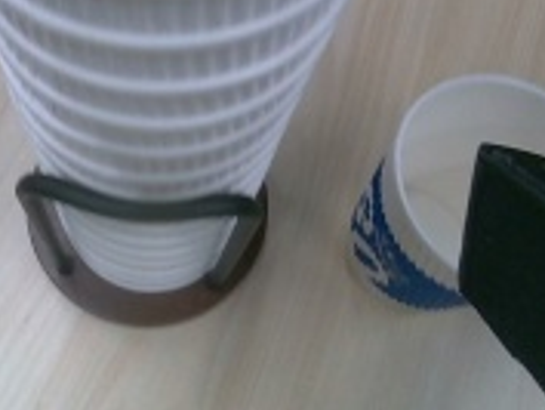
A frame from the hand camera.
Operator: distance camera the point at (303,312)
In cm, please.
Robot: 30.6 centimetres, roughly.
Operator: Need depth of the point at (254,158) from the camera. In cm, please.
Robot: Estimated at 17.2 centimetres.
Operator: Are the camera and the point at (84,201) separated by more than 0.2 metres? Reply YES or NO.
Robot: NO
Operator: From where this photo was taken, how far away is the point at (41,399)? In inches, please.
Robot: Around 10.6 inches.
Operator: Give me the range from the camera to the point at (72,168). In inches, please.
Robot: It's about 6.4 inches away.
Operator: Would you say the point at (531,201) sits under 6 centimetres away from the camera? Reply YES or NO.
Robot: NO
